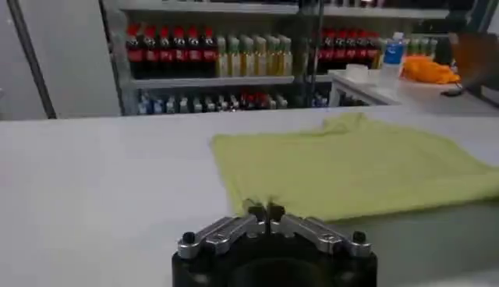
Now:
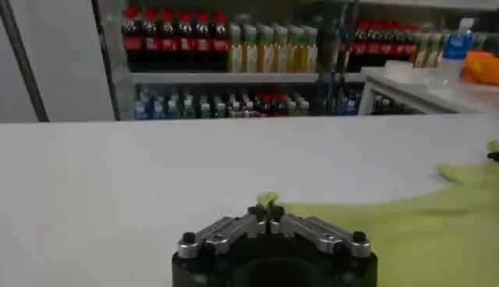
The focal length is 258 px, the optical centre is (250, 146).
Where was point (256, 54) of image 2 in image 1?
[240, 61]
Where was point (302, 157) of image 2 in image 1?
[258, 134]
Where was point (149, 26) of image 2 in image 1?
[149, 40]
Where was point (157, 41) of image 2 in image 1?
[155, 53]
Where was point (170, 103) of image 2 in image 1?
[168, 104]
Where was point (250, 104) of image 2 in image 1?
[236, 103]
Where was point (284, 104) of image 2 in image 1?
[266, 102]
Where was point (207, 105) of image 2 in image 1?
[200, 105]
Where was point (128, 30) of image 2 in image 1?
[131, 44]
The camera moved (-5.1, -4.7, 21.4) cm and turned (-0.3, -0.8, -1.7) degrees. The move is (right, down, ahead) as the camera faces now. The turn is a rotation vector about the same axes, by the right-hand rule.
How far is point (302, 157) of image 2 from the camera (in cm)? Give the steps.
Match in image 1: (258, 134)
Lens distortion: small
With the camera's turn undone = (258, 134) rotated by (0.3, 0.8, 1.7) degrees = (262, 133)
Disparity in x = 262 - 302 = -40 px
Pixels from centre = 262 - 250 = 12 px
Depth = (focal length * move right - pixels from centre * move ahead) / disparity = (258 * (-5.1) - 12 * 21.4) / (-40) = (-1315.8 - 256.8) / (-40) = -1572.6 / (-40) = 39.3 cm
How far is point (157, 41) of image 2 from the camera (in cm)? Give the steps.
Match in image 1: (155, 53)
Lens distortion: small
With the camera's turn undone = (155, 53) rotated by (0.3, 0.8, 1.7) degrees = (162, 49)
Disparity in y = 49 - 41 = 8 px, too small to triangulate
Estimated depth ~ 106.7 cm
